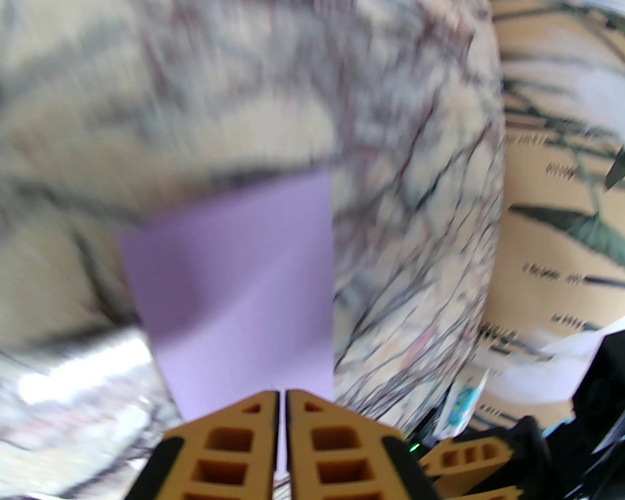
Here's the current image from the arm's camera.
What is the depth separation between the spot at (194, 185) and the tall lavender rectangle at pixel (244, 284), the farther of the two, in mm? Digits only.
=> 23
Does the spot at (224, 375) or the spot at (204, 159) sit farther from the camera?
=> spot at (224, 375)
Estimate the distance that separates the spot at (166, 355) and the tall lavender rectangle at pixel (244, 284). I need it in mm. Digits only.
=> 43
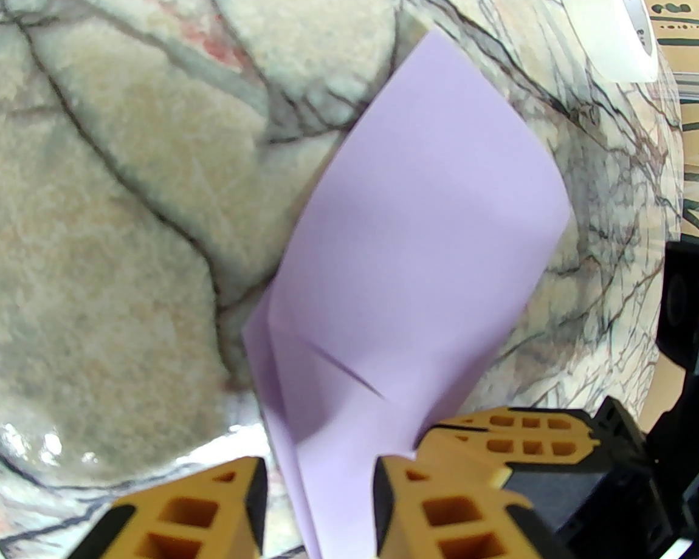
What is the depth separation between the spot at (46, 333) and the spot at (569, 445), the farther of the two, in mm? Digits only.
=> 46
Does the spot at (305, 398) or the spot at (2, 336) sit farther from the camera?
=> spot at (305, 398)
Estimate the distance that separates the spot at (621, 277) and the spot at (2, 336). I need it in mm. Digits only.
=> 337
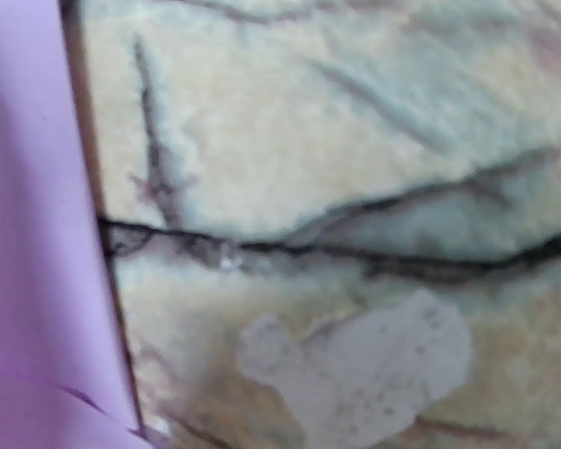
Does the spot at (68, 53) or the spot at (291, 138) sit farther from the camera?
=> spot at (68, 53)
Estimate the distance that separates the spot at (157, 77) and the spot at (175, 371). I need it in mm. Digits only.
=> 51
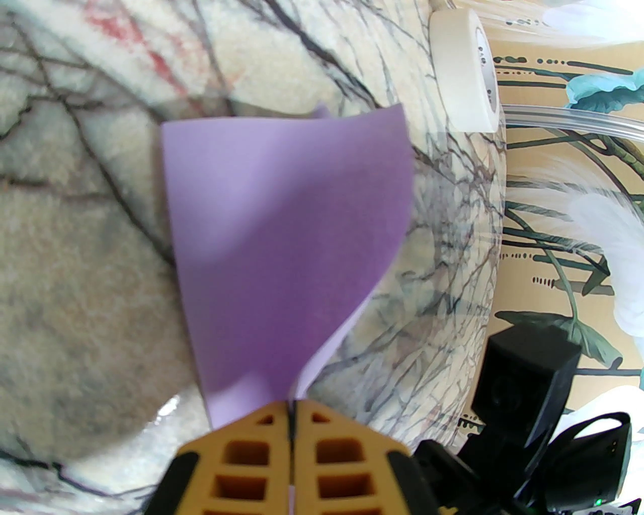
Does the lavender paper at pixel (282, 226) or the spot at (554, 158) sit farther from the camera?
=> spot at (554, 158)
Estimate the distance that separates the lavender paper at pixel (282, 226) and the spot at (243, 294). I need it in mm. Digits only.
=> 23
